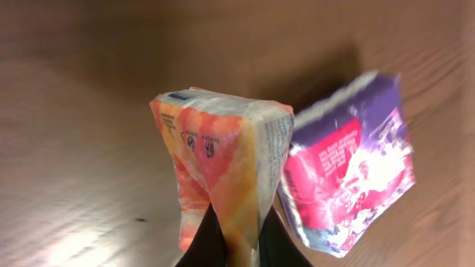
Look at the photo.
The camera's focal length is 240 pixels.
Looking at the picture, what's the actual width of the packet located at (346, 176)?
Answer:
14.1 centimetres
What distance is the packet located at (346, 176) from the camera at?
Answer:
18.7 centimetres
